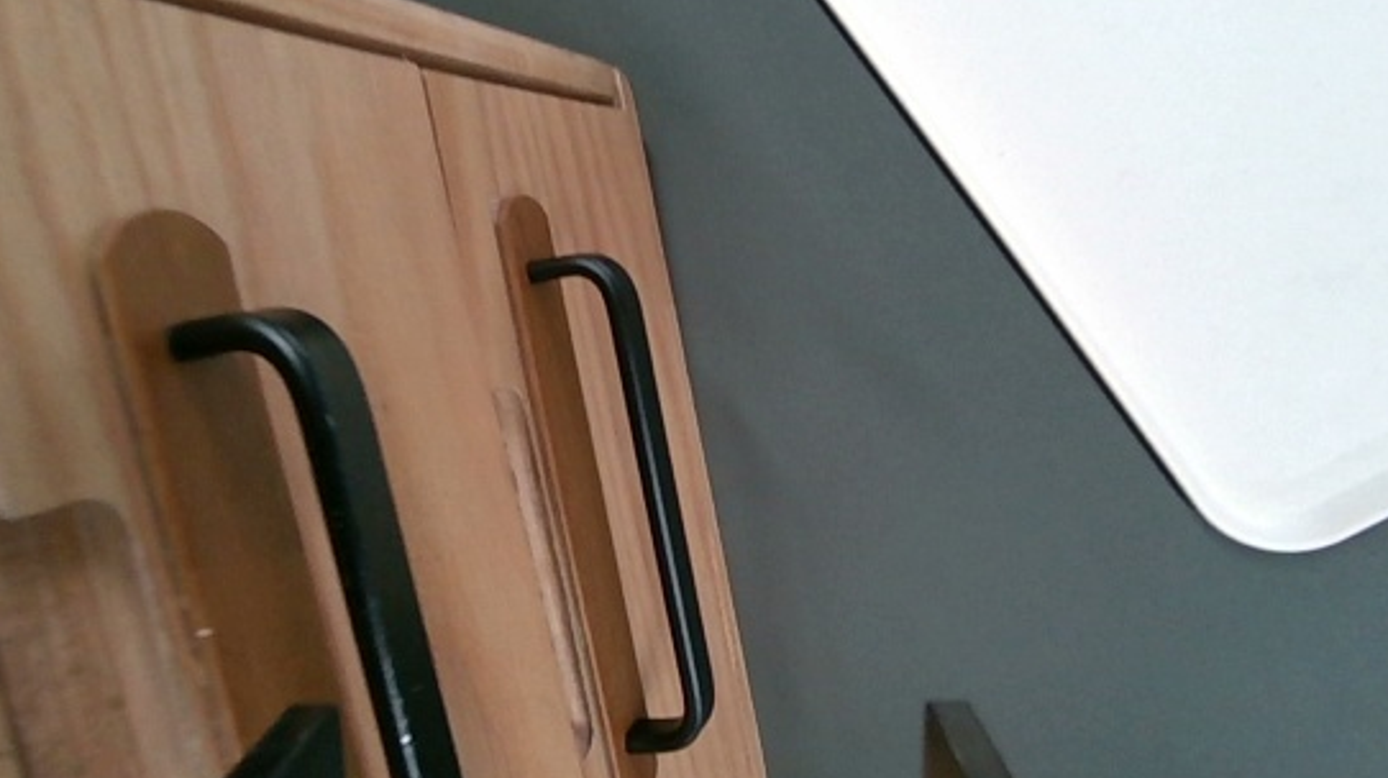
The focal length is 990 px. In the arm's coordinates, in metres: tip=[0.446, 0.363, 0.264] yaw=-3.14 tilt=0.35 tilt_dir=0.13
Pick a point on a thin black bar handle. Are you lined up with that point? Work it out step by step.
Thin black bar handle: at (367, 584)
Where the gripper would land: (892, 395)
Gap right in the image ≈ -0.050 m
Gap up in the image ≈ 0.015 m, after correcting for the viewing angle (in raw pixels, the point is below the landing spot)
Image right, in the arm's axes = (cos(yaw), sin(yaw)) = (cos(-3.14), sin(-3.14)) = (-1.000, -0.002)
Image up, in the arm's axes = (-sin(yaw), cos(yaw)) = (0.002, -1.000)
Move = gap right · image right + gap up · image up = -0.050 · (-1.000, -0.002) + 0.015 · (0.002, -1.000) = (0.050, -0.015) m
Goal = tip + move = (0.446, 0.363) + (0.050, -0.015) = (0.496, 0.348) m
Distance to move = √(0.050² + (-0.015)²) = 0.052 m
Lined up (within 0.02 m)? 0.052 ≥ 0.02, so no
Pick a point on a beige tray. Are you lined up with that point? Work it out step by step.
Beige tray: at (1189, 103)
Where the gripper would land: (892, 395)
Gap right in the image ≈ 0.106 m
Gap up in the image ≈ 0.113 m
Image right, in the arm's axes = (cos(yaw), sin(yaw)) = (cos(-3.14), sin(-3.14)) = (-1.000, -0.002)
Image up, in the arm's axes = (-sin(yaw), cos(yaw)) = (0.002, -1.000)
Move = gap right · image right + gap up · image up = 0.106 · (-1.000, -0.002) + 0.113 · (0.002, -1.000) = (-0.106, -0.113) m
Goal = tip + move = (0.446, 0.363) + (-0.106, -0.113) = (0.340, 0.250) m
Distance to move = √((-0.106)² + (-0.113)²) = 0.155 m
Lined up (within 0.02 m)? 0.155 ≥ 0.02, so no
